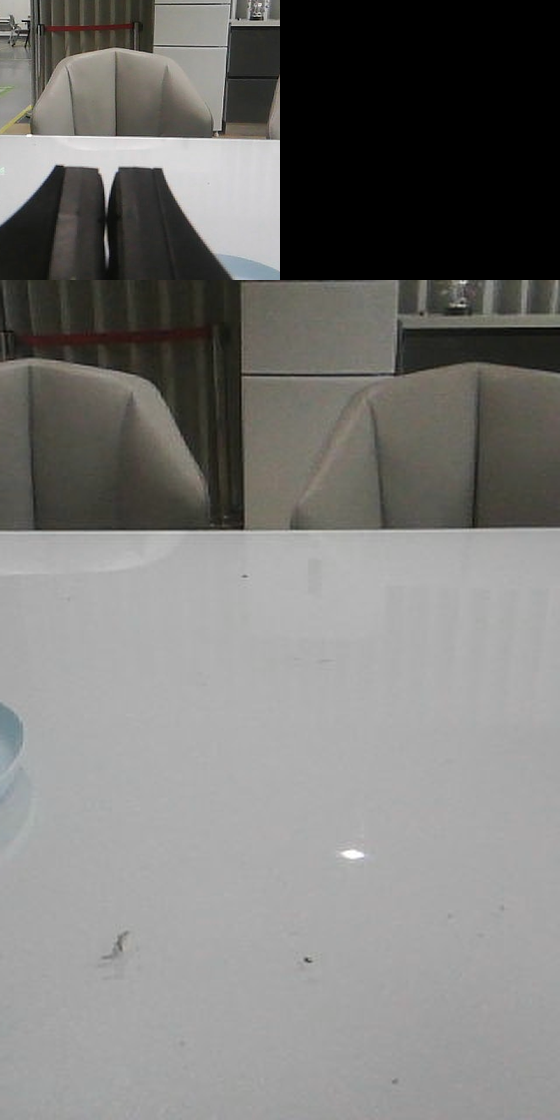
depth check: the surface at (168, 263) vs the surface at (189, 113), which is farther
The more distant is the surface at (189, 113).

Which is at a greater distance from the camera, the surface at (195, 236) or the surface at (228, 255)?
The surface at (228, 255) is farther.

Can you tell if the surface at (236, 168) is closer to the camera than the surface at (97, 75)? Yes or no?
Yes

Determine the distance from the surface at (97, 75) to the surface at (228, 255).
Straight line: 75.9 centimeters.

